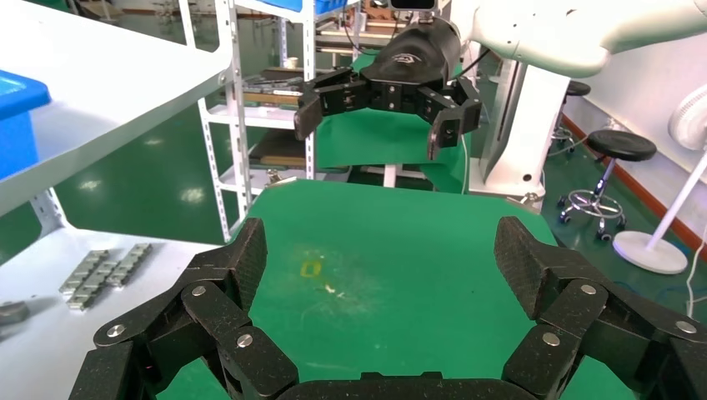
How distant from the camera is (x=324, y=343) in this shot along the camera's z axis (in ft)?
1.519

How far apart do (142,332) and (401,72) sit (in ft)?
0.943

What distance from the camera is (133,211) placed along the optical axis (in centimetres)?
207.6

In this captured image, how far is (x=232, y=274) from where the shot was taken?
12.0 cm

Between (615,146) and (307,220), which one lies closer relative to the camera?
(307,220)

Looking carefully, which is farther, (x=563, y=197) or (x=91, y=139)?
(x=563, y=197)

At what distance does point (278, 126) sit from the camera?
54.92 inches

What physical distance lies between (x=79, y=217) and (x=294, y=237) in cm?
198.3

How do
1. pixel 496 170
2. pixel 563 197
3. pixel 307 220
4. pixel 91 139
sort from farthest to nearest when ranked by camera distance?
pixel 563 197 > pixel 496 170 > pixel 307 220 > pixel 91 139

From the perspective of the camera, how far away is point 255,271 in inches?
5.49

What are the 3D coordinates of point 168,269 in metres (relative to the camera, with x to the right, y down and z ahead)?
(-0.359, 0.126, 0.698)

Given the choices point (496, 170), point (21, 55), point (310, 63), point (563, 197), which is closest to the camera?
point (21, 55)

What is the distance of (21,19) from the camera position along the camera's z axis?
1.635ft

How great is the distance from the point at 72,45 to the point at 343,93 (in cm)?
43.9

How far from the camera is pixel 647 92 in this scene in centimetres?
248.5

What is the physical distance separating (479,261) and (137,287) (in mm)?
612

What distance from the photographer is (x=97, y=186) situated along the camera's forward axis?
2.260 metres

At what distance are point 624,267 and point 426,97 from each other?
218.8 cm

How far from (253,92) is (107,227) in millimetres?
1196

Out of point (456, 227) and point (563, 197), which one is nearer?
point (456, 227)

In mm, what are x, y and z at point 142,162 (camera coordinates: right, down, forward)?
(-1478, -291, 2520)

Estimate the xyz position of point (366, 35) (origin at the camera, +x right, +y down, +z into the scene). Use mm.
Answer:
(85, -1196, 2554)

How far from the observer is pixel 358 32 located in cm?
257.4
